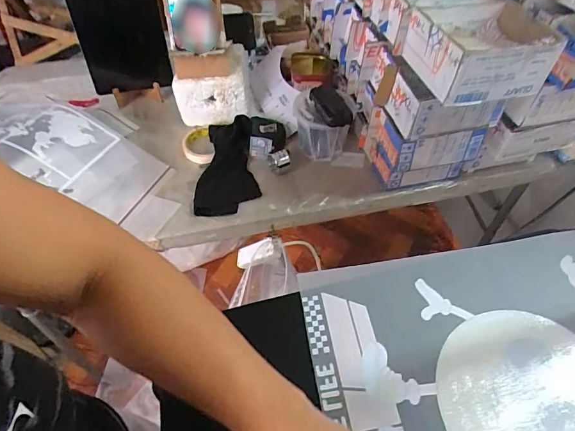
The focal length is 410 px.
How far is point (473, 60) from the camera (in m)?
0.51
